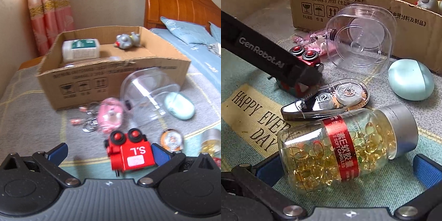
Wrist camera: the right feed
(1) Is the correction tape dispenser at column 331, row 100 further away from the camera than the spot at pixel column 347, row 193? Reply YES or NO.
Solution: YES.
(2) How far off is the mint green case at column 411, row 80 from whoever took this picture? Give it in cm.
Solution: 18.4 cm.
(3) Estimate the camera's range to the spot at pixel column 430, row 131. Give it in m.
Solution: 0.165 m.
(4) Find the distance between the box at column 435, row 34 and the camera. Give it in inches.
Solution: 7.2 in.
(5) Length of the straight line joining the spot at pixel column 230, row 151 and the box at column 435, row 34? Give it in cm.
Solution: 24.4 cm.
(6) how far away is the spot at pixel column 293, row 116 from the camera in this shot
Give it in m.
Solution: 0.177 m.
